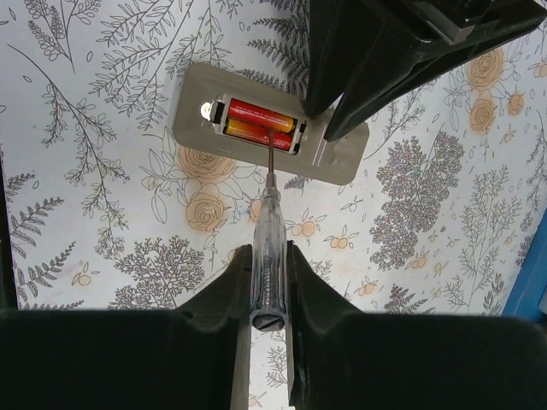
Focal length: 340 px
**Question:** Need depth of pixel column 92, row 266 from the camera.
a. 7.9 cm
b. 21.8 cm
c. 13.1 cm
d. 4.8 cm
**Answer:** b

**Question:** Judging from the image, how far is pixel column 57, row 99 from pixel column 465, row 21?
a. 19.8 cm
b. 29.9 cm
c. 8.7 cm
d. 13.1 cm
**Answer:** a

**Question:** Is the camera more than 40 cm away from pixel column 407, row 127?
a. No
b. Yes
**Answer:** a

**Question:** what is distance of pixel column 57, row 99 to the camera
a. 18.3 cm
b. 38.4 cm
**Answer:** a

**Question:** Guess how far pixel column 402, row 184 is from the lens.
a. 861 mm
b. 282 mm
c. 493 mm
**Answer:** b

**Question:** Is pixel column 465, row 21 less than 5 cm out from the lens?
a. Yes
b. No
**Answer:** b

